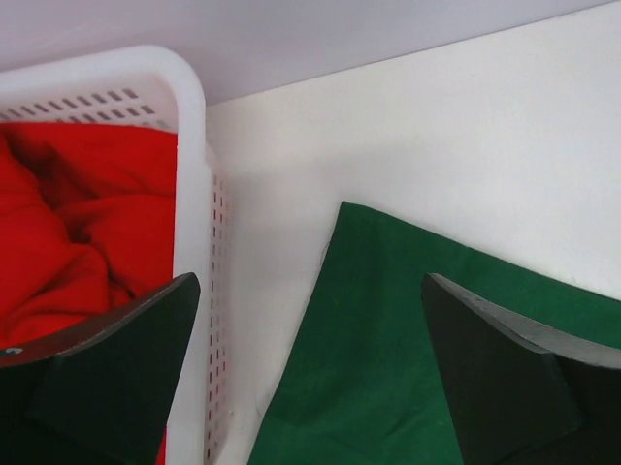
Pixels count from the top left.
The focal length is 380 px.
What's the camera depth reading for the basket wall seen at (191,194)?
17.5 centimeters
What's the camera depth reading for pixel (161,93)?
20.6 centimeters
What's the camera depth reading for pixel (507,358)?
8.4 centimeters
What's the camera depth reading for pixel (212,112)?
29.5 centimeters
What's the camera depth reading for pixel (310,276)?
25.4 centimeters
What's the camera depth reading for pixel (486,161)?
23.0 centimeters
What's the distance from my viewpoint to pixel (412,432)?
22.3 centimeters
